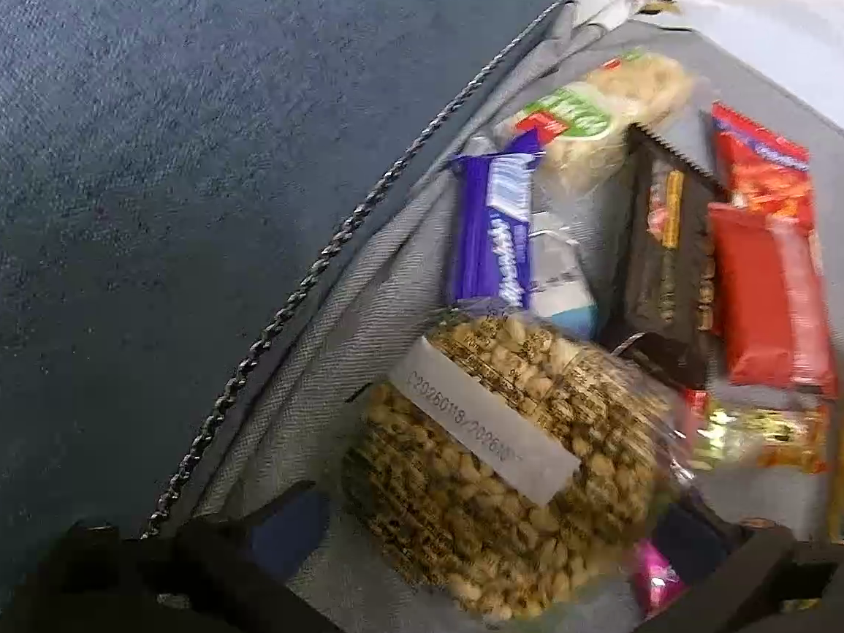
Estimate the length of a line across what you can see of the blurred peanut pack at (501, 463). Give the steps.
Real size ≈ 8.0 cm
Endpoints: (370, 398), (644, 534)
Size in pixels = √((644 − 370)² + (534 − 398)²) = 306 px
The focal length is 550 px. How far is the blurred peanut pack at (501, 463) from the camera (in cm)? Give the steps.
Distance = focal length × real size ÷ size in pixels = 550 × 8.0 ÷ 306 = 14.4 cm
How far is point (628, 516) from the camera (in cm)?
12.7
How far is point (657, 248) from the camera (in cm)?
19.8
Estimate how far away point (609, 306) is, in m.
0.21
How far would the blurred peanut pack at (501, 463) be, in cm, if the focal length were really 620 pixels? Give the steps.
Distance = focal length × real size ÷ size in pixels = 620 × 8.0 ÷ 306 = 16.2 cm
